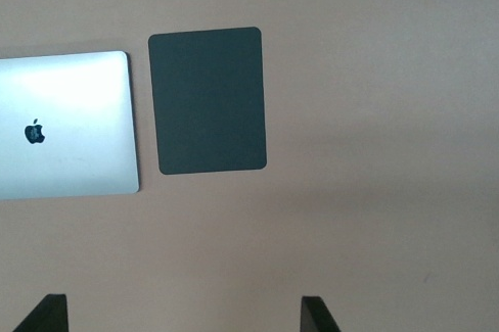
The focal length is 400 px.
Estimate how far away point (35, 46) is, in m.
0.581
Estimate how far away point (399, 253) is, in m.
0.627
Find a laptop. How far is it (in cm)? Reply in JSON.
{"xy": [34, 127], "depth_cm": 59.5}
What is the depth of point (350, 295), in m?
0.642
